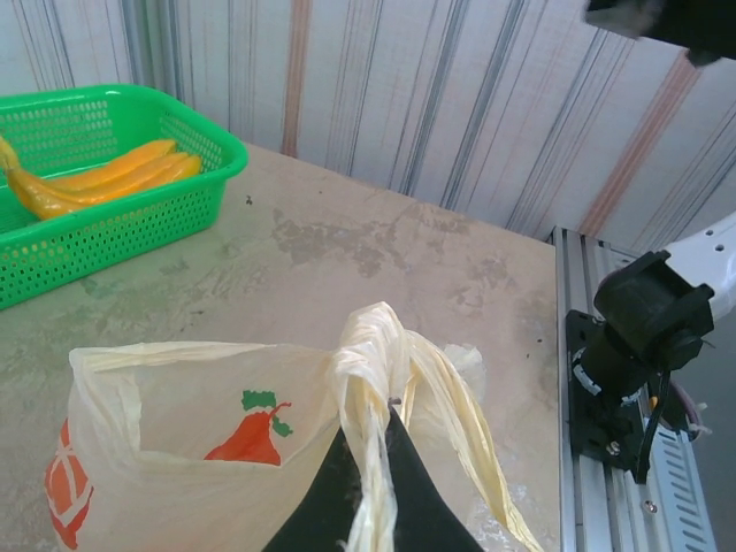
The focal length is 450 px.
the green basket @ 127,213 depth: 0.435 m
the surface at 29,130 depth (from camera): 0.536 m
the surface at 495,347 depth value: 0.496 m
